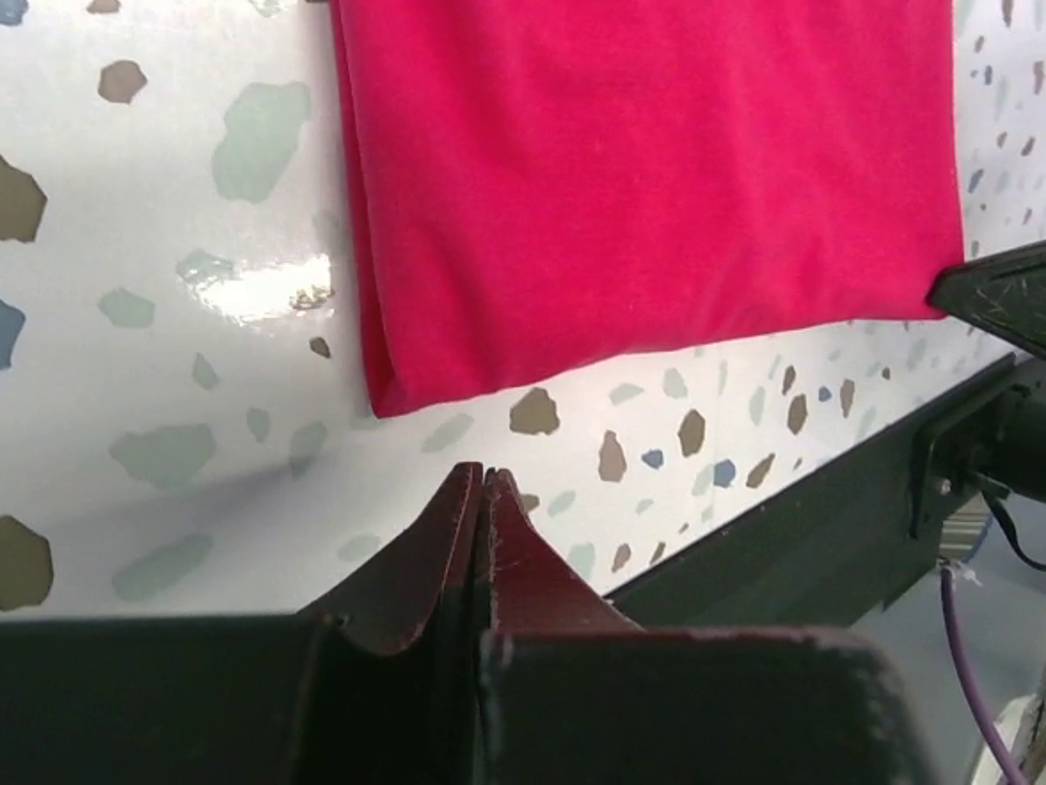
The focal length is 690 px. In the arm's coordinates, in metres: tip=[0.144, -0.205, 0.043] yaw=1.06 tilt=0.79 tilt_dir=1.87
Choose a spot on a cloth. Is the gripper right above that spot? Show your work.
Cloth: pixel (626, 141)
Spot straight below the gripper: (400, 422)
Offset right in the picture ≈ 0.059 m
Offset up in the picture ≈ 0.069 m
Picture right, in the arm's axes = (cos(yaw), sin(yaw)) = (cos(1.06), sin(1.06)) = (0.489, 0.872)
Picture up, in the arm's axes = (-sin(yaw), cos(yaw)) = (-0.872, 0.489)
Move = offset right × picture right + offset up × picture up = 0.059 × (0.489, 0.872) + 0.069 × (-0.872, 0.489) = (-0.031, 0.085) m
Target = tip + move = (0.144, -0.205) + (-0.031, 0.085) = (0.113, -0.120) m
Distance to move = √((-0.031)² + 0.085²) = 0.090 m
Lined up (within 0.02 m)? 0.090 ≥ 0.02, so no
